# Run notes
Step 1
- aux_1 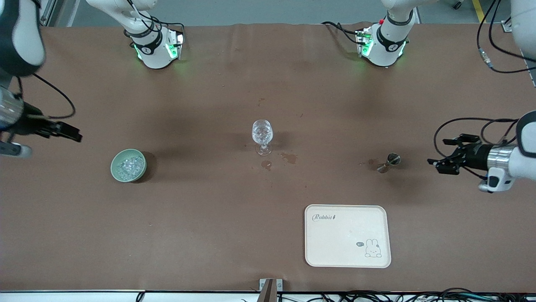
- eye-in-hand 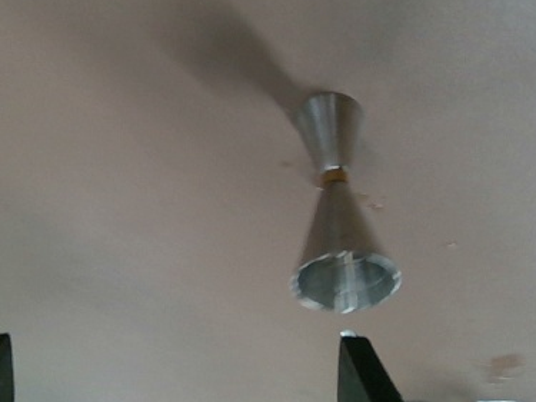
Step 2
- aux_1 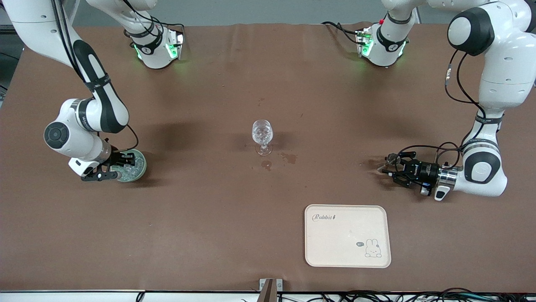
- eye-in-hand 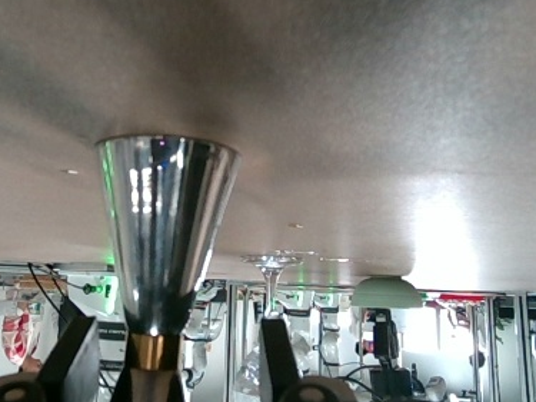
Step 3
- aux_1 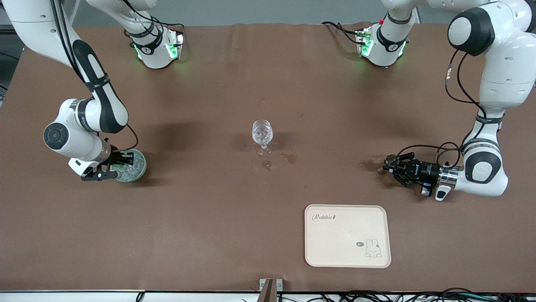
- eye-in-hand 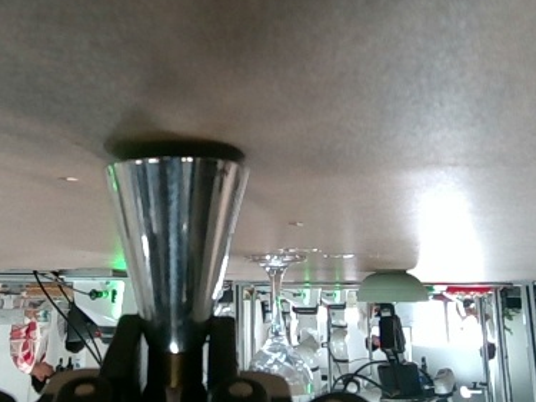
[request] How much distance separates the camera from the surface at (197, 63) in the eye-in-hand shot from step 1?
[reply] about 11.8 inches
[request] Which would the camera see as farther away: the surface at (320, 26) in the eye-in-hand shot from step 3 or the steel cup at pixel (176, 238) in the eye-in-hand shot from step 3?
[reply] the steel cup at pixel (176, 238) in the eye-in-hand shot from step 3
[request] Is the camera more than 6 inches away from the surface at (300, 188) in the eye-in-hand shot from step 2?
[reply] yes
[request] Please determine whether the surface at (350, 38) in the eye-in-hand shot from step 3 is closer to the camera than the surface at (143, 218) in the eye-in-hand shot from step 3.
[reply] yes
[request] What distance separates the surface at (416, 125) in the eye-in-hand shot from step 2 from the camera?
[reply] about 4.8 inches
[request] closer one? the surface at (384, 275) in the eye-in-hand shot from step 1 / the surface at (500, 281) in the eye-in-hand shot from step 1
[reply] the surface at (384, 275) in the eye-in-hand shot from step 1
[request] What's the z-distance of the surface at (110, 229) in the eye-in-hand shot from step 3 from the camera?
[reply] about 12.9 inches
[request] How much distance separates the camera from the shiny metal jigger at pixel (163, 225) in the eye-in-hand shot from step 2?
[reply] about 5.4 inches
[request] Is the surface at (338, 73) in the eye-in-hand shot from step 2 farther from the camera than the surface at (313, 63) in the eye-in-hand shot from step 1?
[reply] no
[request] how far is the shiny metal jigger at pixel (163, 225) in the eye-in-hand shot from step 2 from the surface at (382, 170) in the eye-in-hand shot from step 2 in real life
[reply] about 2.7 inches
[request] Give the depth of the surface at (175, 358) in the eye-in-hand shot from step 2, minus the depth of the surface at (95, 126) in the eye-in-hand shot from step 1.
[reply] -7.4 inches
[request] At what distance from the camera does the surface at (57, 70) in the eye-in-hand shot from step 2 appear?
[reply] about 3.6 inches
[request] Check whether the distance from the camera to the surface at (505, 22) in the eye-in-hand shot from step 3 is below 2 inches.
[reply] no
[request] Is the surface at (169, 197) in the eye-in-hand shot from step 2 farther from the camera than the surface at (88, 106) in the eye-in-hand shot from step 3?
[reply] yes
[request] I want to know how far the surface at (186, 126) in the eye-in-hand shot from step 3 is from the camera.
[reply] about 4.9 inches
